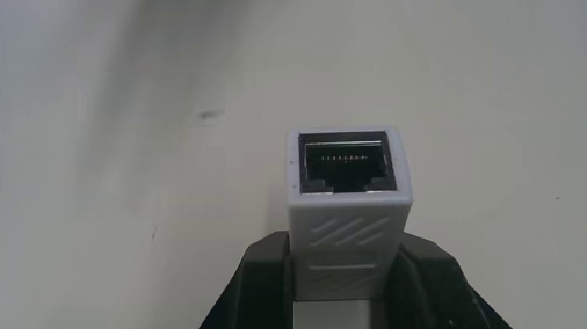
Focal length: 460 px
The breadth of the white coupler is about 0.02 metres.
